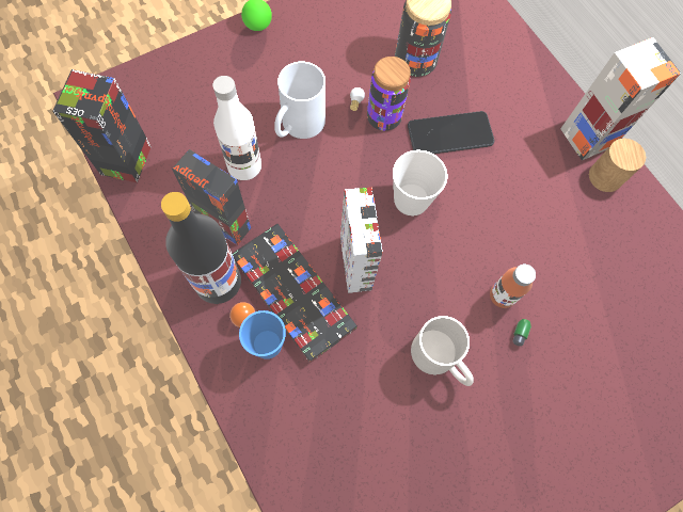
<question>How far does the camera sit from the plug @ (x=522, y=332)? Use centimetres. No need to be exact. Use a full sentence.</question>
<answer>The plug @ (x=522, y=332) sits 92 cm from the camera.</answer>
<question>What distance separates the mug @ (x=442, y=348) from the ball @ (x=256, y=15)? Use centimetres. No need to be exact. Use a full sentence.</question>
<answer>From the mug @ (x=442, y=348) to the ball @ (x=256, y=15) it is 69 cm.</answer>
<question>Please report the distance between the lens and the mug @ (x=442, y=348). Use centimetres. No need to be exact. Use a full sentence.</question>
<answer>From where the picture was taken, the mug @ (x=442, y=348) is about 93 cm away.</answer>
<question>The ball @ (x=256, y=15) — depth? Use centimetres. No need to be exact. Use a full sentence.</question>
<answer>Along the camera's viewing axis, the ball @ (x=256, y=15) is 108 cm out.</answer>
